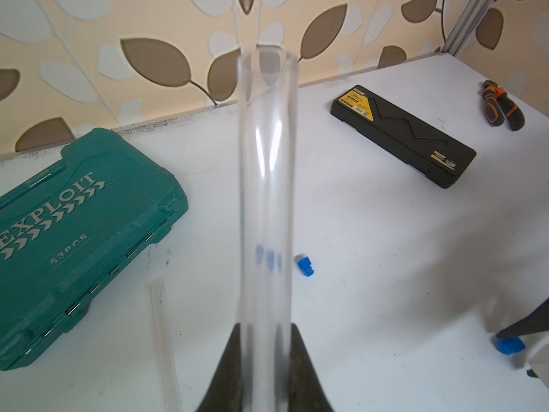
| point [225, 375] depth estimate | 63 millimetres |
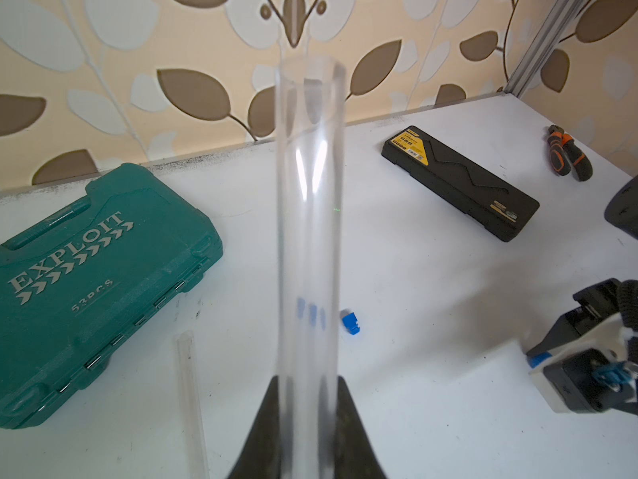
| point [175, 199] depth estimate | 329 millimetres |
